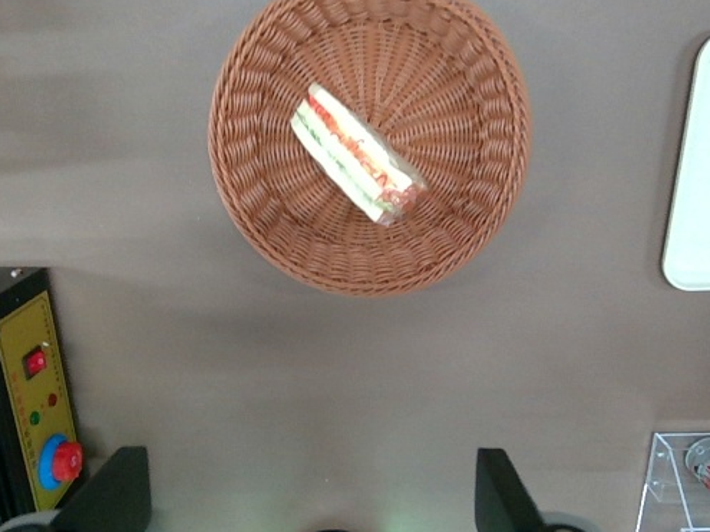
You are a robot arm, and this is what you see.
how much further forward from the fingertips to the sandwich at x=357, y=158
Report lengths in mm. about 330 mm
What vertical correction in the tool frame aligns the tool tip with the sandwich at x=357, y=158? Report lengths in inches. 4.0 in up
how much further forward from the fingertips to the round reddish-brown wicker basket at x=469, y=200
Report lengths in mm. about 415 mm
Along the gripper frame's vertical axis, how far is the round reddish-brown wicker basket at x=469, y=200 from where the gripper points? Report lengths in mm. 64 mm up
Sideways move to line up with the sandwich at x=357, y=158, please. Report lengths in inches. 0.5 in right
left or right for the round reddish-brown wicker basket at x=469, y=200 right
